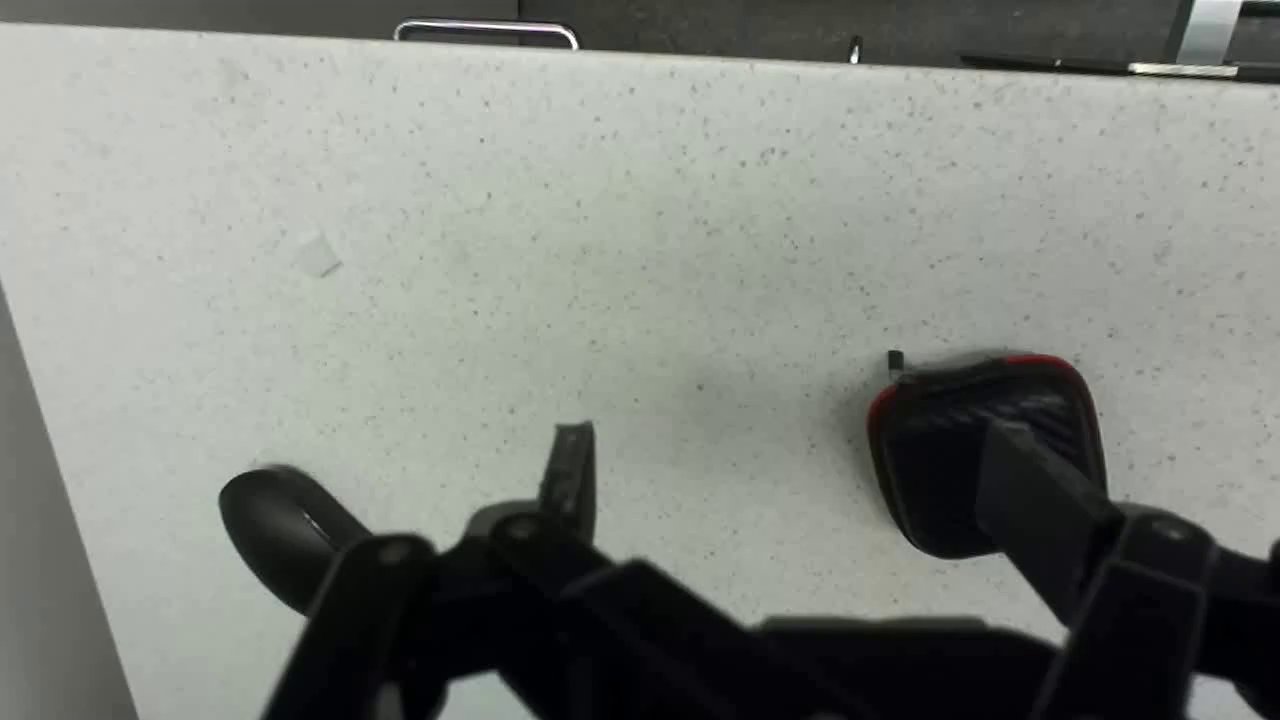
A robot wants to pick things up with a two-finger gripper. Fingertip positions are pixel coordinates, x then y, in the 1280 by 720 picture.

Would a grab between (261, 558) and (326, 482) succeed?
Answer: Yes

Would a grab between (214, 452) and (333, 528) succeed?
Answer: No

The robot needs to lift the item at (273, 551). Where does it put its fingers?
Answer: [[248, 455], [339, 594]]

